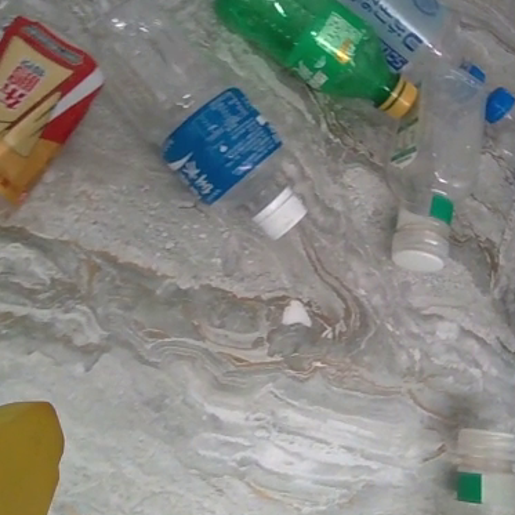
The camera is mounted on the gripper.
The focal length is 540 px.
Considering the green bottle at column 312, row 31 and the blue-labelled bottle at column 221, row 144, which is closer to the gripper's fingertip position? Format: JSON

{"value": "blue-labelled bottle"}

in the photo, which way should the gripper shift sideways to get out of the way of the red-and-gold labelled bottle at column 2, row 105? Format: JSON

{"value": "right"}

